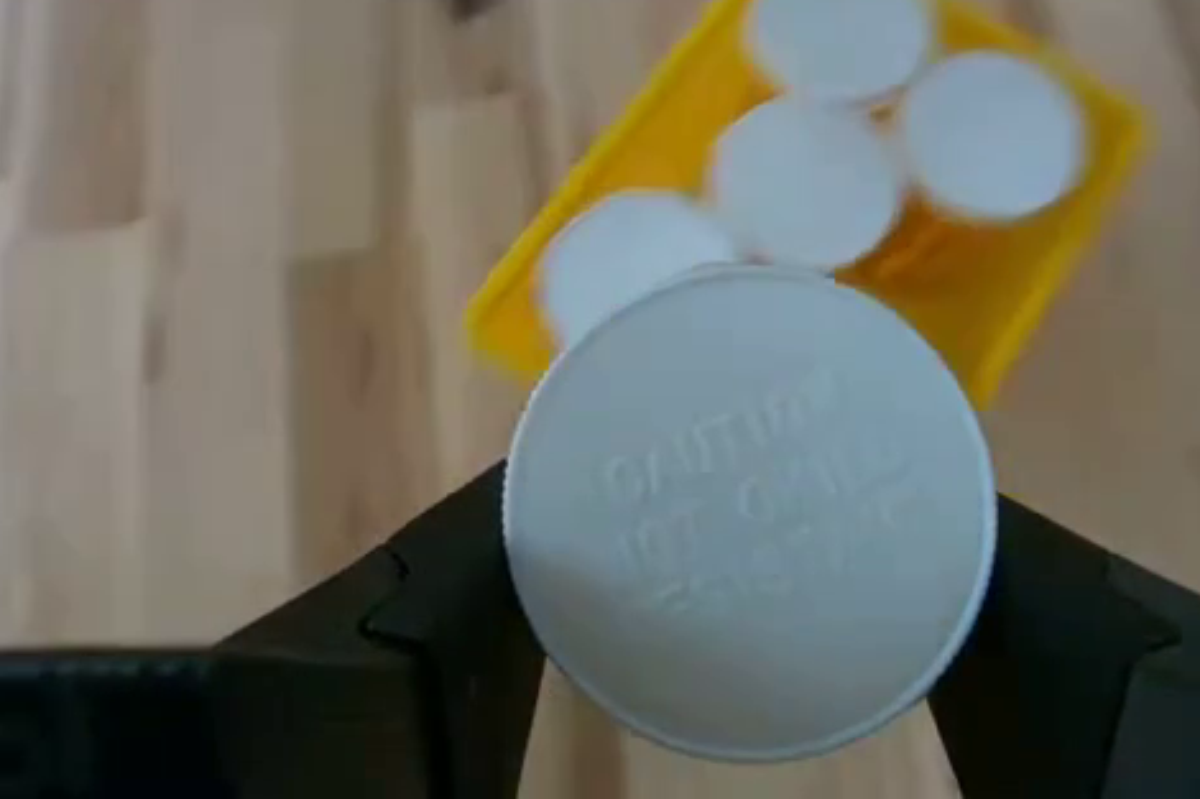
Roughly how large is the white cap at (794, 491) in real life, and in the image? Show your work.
Actual span ≈ 4.5 cm
Edge pixels: (544, 642), (960, 392)
Apparent span = √((960 - 544)² + (642 - 392)²) = 485 px
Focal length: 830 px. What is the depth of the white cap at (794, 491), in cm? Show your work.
Distance from the camera = focal length · actual span / apparent span = 830 · 4.5 / 485 = 7.7 cm
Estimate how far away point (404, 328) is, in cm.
25.4
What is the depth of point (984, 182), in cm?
19.6
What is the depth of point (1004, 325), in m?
0.200
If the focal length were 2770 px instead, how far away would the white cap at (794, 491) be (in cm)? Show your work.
Distance from the camera = focal length · actual span / apparent span = 2770 · 4.5 / 485 = 25.7 cm
